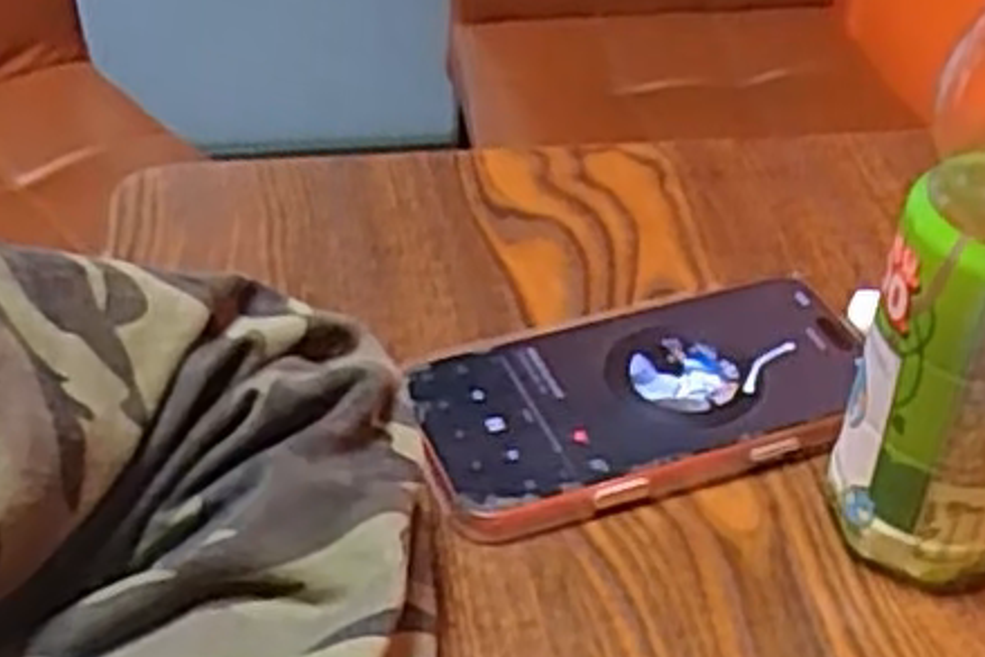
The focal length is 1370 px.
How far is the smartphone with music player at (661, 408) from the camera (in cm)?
46.8
